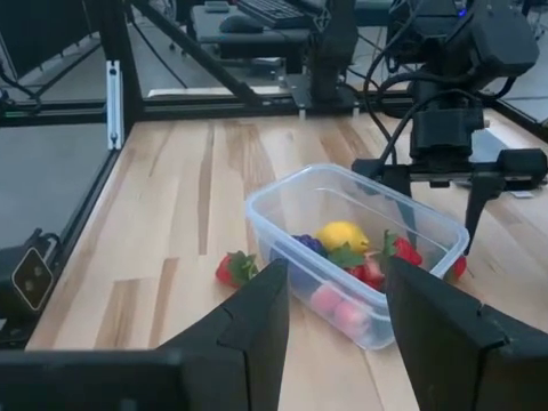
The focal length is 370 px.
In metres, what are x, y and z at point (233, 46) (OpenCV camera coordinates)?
(-0.109, -0.438, 1.032)

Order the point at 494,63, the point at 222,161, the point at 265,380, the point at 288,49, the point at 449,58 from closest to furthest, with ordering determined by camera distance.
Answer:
the point at 265,380, the point at 494,63, the point at 449,58, the point at 222,161, the point at 288,49

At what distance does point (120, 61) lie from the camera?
642mm

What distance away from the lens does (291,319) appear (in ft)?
1.096

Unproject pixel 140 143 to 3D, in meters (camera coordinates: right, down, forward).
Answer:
(-0.218, -0.103, 0.633)

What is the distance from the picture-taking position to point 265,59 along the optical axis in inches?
42.43

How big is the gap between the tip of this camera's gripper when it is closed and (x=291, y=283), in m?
0.241

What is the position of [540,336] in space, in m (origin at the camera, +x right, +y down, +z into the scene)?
(0.044, 0.022, 0.058)

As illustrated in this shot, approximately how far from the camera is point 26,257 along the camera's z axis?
0.332 meters

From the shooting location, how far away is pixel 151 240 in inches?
16.82

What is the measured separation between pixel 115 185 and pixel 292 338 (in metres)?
0.342

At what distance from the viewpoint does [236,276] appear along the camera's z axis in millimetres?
343

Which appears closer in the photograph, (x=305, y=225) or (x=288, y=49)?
(x=305, y=225)

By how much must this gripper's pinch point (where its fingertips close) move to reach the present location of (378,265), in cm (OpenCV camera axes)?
(7.9, 3.7, 23.2)

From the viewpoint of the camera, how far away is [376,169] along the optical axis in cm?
38.1

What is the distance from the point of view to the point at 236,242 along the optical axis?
0.423m

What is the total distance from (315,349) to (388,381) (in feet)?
0.206

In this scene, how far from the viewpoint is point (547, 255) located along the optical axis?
0.392m

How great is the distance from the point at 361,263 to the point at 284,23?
2.950 ft

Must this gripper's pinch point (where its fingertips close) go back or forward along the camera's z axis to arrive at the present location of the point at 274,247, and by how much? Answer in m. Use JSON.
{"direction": "forward", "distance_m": 0.213}

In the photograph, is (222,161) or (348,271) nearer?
(348,271)

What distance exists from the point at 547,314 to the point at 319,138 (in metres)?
0.424

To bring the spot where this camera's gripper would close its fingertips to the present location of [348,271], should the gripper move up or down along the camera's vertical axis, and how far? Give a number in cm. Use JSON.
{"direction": "down", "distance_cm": 4.1}

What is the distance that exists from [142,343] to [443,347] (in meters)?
0.302

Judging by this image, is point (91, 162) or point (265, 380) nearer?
point (265, 380)

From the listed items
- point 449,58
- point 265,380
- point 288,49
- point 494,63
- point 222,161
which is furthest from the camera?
point 288,49

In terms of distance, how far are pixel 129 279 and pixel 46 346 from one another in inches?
3.42
